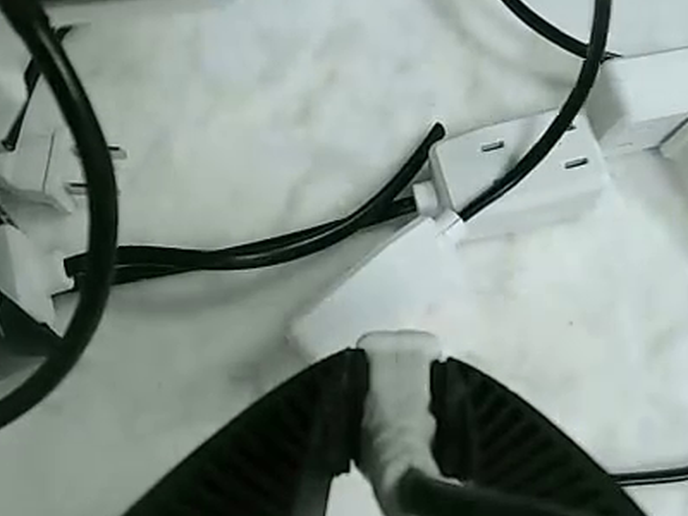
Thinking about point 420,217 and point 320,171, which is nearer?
point 420,217

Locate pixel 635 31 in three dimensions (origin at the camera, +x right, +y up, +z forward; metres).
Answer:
(0.104, 0.081, 0.271)

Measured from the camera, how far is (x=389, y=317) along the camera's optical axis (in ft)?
0.713

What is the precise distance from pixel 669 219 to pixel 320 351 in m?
0.120

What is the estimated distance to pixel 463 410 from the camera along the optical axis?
0.118 m

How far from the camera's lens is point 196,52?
27.3cm

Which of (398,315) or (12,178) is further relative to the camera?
(12,178)

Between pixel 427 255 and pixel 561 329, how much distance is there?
1.88 inches

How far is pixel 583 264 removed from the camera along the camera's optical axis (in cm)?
23.4

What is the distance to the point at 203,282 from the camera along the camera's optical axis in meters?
0.238

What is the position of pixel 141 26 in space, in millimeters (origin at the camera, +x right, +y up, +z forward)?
(-68, 79, 278)

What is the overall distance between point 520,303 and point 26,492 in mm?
146

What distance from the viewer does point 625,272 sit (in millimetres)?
233

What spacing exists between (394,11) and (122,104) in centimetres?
9.7

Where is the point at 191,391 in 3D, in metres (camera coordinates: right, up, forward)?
(-0.043, -0.038, 0.225)

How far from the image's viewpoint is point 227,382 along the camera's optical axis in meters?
0.225

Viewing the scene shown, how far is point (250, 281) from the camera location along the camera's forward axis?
9.34 inches

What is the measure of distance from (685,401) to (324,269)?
0.114m

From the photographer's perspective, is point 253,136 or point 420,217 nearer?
point 420,217

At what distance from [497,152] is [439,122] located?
0.028m

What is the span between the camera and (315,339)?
20.8cm
